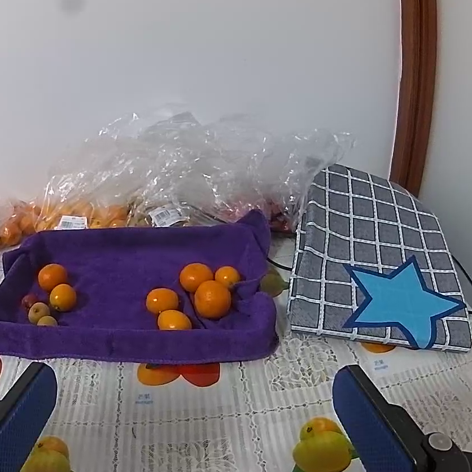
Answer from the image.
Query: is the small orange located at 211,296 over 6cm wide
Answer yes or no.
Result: no
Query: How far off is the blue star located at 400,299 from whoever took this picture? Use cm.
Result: about 37.0cm
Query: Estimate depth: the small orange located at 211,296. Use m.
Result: about 0.377m
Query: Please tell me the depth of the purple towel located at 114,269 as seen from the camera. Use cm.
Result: about 47.9cm
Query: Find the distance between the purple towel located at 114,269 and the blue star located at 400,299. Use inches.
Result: about 15.0in
